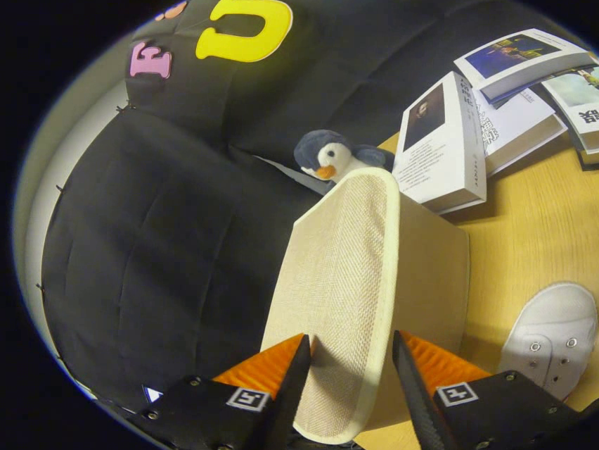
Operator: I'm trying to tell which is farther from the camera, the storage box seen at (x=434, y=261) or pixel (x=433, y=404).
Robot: storage box seen at (x=434, y=261)
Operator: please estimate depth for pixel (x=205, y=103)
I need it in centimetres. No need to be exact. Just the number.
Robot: 80
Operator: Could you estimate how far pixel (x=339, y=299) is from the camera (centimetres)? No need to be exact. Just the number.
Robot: 14
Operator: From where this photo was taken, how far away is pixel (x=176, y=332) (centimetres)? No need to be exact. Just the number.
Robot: 79
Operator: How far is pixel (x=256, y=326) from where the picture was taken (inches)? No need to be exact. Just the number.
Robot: 37
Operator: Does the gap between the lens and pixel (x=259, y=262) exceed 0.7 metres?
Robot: Yes
